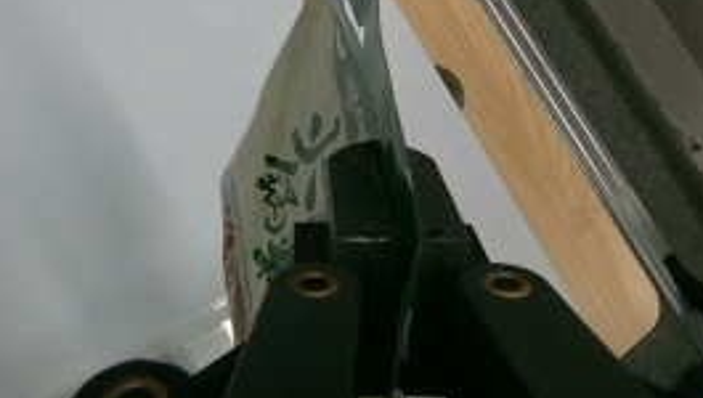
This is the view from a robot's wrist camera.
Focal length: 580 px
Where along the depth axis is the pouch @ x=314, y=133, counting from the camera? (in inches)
5.8 inches
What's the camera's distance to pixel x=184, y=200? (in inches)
14.0 inches
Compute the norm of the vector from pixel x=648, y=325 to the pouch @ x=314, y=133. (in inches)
17.1 inches
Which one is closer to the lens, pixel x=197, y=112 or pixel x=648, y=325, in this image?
pixel x=197, y=112
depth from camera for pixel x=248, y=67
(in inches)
15.3 inches
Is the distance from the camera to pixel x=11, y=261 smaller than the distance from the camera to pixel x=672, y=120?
yes
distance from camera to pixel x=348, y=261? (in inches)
3.3 inches
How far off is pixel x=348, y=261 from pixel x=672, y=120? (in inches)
59.5 inches
